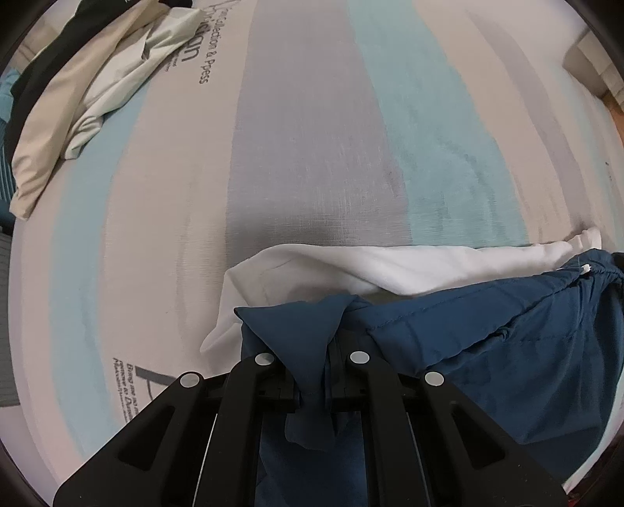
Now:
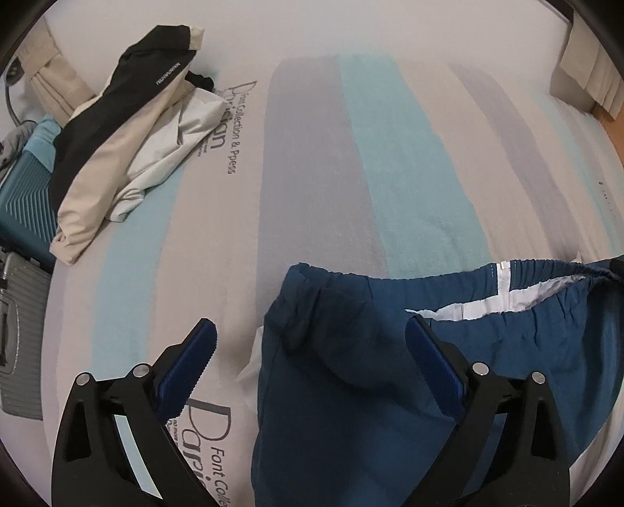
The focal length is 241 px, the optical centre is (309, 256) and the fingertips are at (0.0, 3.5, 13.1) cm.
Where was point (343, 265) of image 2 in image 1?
[350, 186]
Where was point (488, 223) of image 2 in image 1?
[511, 165]
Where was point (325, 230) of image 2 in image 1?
[325, 141]
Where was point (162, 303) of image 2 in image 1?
[111, 242]
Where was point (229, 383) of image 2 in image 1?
[193, 353]
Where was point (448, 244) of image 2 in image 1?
[474, 178]
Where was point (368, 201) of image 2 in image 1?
[379, 115]
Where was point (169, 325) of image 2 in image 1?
[121, 268]
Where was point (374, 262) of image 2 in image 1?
[389, 184]
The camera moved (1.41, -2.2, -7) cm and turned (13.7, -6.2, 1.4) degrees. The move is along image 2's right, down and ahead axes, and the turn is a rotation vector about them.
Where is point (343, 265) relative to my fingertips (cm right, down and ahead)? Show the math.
Match in image 1: (350, 186)
Lens distortion: small
Corrected for the turn = (350, 186) rotated by (-13.7, 6.2, -1.4) degrees = (374, 243)
Disparity in x = 374 - 343 = 31 px
Pixels from centre = 374 - 309 = 65 px
Depth = (focal length * move right - pixels from centre * move ahead) / disparity = (241 * 1.41 - 65 * (-7)) / 31 = (339.81 - (-455)) / 31 = 794.81 / 31 = 25.6 cm
Right of the camera = (x - centre x) * depth / focal length = (343 - 309) * 25.6 / 241 = 3.6 cm
Down from the camera = (y - centre y) * depth / focal length = (265 - 256) * 25.6 / 241 = 1.0 cm
From the fingertips = (right, down, depth) - fingertips = (3.6, 1.0, 25.6) - (0.0, 3.5, 13.1) = (3.6, -2.5, 12.5) cm
Is that point where the fingertips would close? no
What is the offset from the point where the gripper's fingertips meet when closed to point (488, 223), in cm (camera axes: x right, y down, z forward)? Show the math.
Match in image 1: (511, 165)
Lens distortion: too large to triangulate
Depth: about 24.3 cm
Right of the camera: about 22.8 cm
Down from the camera: about -4.3 cm
From the fingertips = (right, down, depth) - fingertips = (22.8, -4.3, 24.3) - (0.0, 3.5, 13.1) = (22.8, -7.8, 11.2) cm
Is that point where the fingertips would close? no
